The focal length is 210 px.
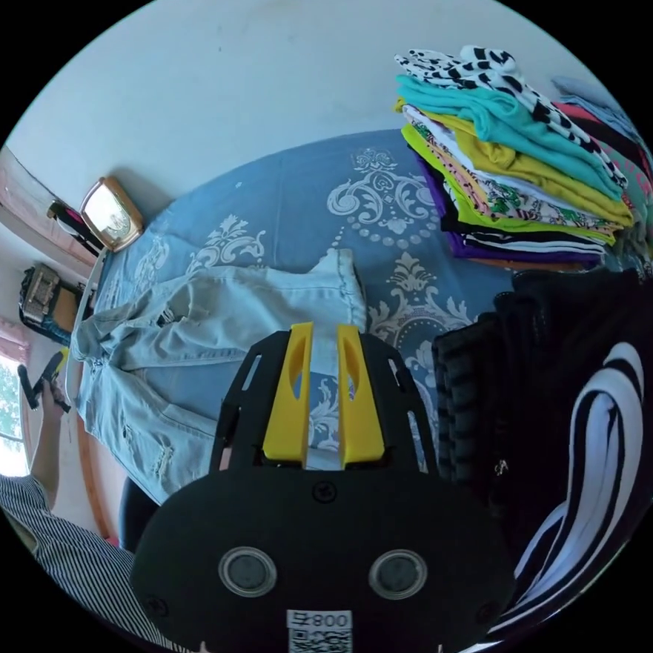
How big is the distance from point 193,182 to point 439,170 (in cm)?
77.8

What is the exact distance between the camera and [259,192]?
438mm

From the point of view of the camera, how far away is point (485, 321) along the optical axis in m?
0.18

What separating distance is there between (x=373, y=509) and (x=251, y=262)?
15.95 inches

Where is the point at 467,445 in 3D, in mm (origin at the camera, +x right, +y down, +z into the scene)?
(126, 105, 143)

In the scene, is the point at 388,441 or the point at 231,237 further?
the point at 231,237

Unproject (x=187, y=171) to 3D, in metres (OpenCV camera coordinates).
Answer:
(-0.479, -0.537, 0.507)

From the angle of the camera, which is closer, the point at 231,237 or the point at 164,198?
the point at 231,237

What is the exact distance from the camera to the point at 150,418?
31.6 centimetres

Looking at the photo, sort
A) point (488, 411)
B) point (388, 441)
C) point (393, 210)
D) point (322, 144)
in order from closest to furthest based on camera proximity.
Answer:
point (388, 441), point (488, 411), point (393, 210), point (322, 144)

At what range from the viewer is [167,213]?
590 millimetres

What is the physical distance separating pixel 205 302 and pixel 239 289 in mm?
84

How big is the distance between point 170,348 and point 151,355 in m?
0.08

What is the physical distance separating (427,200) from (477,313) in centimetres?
22.3

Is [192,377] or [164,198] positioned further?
[164,198]

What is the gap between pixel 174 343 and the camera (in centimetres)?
36.1

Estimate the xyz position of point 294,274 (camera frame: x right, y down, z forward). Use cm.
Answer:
(-5.0, -8.1, 31.9)

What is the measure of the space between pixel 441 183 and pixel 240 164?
1.956ft

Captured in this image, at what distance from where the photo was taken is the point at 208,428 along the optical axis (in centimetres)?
28.2

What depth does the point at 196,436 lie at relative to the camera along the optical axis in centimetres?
28.2

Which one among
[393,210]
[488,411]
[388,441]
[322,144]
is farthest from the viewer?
[322,144]

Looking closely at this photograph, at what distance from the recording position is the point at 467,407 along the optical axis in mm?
151

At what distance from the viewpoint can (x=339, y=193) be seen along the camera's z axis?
36.5 cm
